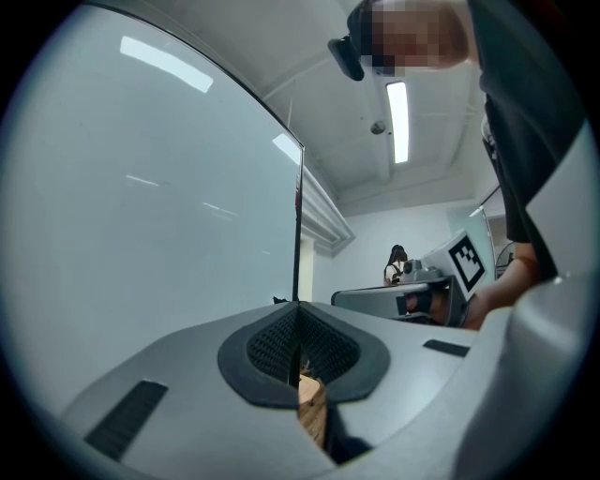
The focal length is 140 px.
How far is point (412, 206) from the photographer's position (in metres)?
2.578

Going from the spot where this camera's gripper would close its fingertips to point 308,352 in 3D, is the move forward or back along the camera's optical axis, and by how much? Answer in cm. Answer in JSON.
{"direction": "back", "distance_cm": 2.3}

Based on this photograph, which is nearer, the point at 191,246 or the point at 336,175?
the point at 191,246

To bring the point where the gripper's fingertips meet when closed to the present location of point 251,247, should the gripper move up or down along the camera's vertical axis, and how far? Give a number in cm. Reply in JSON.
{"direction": "up", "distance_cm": 3.3}

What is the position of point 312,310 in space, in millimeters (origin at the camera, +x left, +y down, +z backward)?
(-9, 51, -92)

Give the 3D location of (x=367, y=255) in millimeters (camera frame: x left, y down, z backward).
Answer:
(-1445, 388, -2865)

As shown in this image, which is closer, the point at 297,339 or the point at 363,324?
the point at 363,324

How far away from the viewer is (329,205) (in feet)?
5.753

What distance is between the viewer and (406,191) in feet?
8.976

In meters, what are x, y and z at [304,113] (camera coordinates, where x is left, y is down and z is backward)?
(-0.067, -1.942, -1.799)

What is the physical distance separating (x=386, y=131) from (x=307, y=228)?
7.492ft

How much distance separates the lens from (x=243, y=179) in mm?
286

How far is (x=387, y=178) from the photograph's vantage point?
302.0cm

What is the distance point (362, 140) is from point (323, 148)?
2.440 feet

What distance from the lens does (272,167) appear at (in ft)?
1.215

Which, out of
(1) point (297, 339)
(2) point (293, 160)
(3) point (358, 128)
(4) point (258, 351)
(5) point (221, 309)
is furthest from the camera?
(3) point (358, 128)

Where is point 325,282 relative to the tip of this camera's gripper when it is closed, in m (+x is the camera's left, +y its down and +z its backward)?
(-0.543, 0.912, -2.798)

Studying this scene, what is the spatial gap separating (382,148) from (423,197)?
1.425 metres

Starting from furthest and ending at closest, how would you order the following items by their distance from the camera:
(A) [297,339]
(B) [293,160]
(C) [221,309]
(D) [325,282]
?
(D) [325,282] → (B) [293,160] → (C) [221,309] → (A) [297,339]

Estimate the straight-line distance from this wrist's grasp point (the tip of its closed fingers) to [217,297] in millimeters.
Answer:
187

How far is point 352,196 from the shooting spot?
11.426 ft

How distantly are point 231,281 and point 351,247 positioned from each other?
316.4cm

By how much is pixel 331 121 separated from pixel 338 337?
8.946ft

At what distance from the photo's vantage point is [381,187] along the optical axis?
10.220 ft

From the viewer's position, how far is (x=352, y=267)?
9.705 feet

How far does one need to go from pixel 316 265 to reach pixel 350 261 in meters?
0.899
